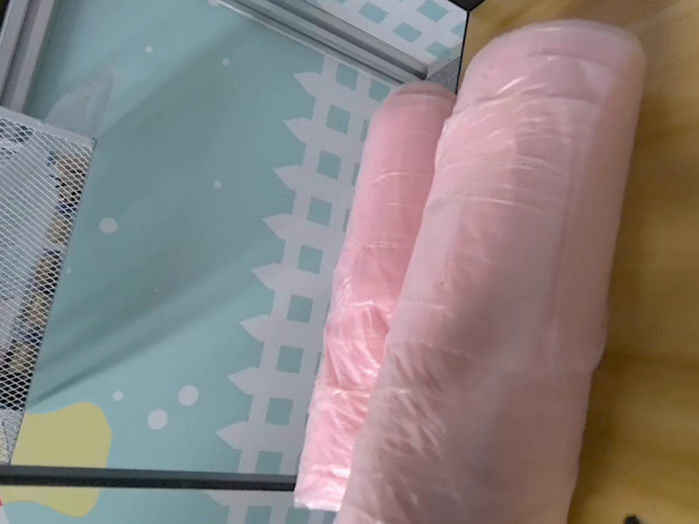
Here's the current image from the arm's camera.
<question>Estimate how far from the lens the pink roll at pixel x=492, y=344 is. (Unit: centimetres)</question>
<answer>About 12.1cm.</answer>
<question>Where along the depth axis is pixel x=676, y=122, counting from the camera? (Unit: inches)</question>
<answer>About 5.0in.</answer>
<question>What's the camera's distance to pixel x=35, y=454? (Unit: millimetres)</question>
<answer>About 562mm.</answer>
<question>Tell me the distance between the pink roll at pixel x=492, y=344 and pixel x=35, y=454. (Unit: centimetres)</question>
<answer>About 57.8cm.</answer>
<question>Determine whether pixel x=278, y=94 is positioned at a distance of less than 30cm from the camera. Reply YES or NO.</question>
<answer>NO.</answer>
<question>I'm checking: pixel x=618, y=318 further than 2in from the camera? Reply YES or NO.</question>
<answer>YES.</answer>
